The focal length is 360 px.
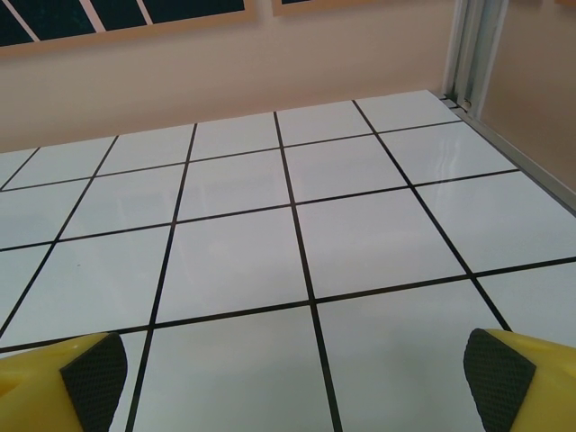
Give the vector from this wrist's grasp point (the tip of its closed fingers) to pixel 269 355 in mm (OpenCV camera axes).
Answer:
(-12, 40, 101)

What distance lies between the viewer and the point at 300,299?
22.1cm

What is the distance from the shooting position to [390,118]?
39.9 cm

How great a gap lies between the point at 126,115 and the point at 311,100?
0.239 meters

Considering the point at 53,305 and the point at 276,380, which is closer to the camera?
the point at 276,380

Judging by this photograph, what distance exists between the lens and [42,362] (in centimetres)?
7.4

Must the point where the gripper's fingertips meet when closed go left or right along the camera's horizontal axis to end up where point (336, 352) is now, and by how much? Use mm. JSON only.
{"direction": "right", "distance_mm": 24}

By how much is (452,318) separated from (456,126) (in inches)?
9.59

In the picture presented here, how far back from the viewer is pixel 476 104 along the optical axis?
0.449 m

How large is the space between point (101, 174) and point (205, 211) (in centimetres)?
15.1

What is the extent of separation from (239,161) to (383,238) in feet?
0.570

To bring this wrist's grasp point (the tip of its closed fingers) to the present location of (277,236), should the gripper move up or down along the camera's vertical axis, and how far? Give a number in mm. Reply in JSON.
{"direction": "up", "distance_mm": 22}

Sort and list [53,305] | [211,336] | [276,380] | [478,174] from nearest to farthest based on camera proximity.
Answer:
1. [276,380]
2. [211,336]
3. [53,305]
4. [478,174]

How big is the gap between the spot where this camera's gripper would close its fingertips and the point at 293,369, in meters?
0.104

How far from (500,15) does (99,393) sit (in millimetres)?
488

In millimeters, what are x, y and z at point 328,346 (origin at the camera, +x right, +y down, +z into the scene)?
(23, 70, 195)

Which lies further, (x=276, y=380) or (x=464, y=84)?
(x=464, y=84)

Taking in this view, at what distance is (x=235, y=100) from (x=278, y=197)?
0.207 m

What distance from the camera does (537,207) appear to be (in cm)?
26.3

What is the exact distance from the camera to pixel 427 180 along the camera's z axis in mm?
303

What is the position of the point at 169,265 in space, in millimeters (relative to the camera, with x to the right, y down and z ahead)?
(-85, 33, 256)

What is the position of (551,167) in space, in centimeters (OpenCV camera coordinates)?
(23.3, -4.6, 31.1)

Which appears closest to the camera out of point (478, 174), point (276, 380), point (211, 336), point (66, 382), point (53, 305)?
point (66, 382)

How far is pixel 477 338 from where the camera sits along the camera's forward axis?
87 millimetres

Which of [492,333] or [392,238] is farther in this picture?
[392,238]

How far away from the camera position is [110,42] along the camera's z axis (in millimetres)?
402

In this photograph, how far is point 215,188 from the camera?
327 millimetres
